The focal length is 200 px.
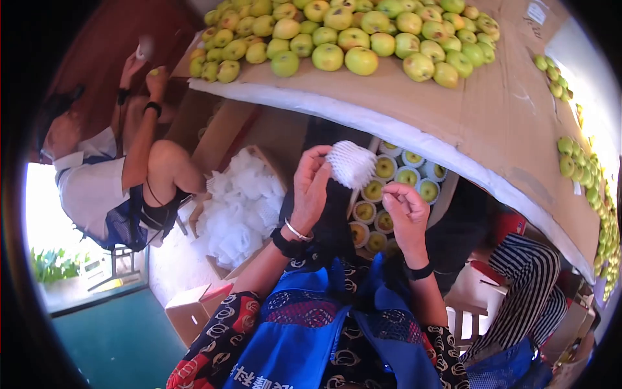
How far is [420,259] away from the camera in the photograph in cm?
28.9

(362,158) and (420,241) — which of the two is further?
(362,158)

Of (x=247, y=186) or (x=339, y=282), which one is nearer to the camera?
(x=339, y=282)

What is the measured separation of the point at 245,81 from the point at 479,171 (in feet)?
1.93

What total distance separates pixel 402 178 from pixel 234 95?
0.56m

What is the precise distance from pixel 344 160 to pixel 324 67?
0.22m

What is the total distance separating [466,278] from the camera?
711 millimetres

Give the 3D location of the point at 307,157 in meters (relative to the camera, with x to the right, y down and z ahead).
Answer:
(-0.035, -0.068, 0.305)

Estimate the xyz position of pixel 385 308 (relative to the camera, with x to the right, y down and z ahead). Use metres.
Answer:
(0.084, 0.163, 0.261)

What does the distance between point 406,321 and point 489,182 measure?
1.098ft

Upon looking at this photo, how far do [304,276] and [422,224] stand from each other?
0.21 metres

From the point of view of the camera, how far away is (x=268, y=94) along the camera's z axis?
0.40m

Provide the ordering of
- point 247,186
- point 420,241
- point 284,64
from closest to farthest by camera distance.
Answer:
point 420,241 → point 284,64 → point 247,186

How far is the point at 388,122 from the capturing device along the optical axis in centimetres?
36.4

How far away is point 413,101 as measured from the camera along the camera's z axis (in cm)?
34.7

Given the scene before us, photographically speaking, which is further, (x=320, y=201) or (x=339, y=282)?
(x=339, y=282)

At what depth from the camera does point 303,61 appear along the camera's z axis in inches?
15.13

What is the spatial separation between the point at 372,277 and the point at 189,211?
1.06 m

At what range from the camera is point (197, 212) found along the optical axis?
2.038 ft

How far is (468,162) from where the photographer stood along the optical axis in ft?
1.09

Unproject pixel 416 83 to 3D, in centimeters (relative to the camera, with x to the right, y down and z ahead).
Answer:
(18.7, -25.3, 34.3)

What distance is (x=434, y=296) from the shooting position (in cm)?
29.2

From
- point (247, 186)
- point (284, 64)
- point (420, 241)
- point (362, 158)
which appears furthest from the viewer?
point (247, 186)
